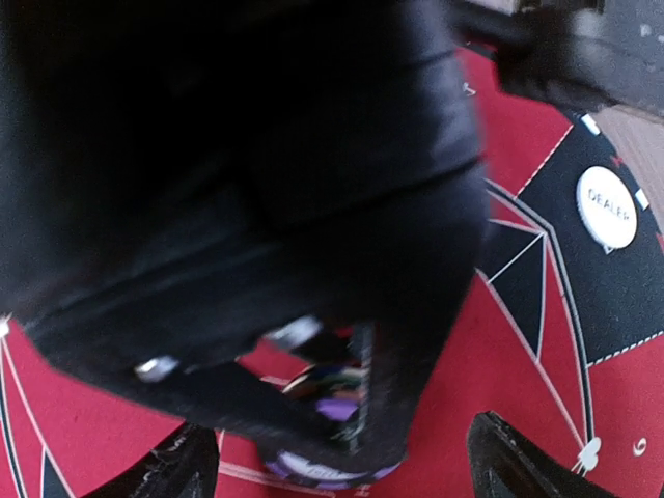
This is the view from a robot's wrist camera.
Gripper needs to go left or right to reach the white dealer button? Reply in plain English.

Going by the photo, right.

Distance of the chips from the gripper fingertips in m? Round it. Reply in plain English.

That's about 0.02m.

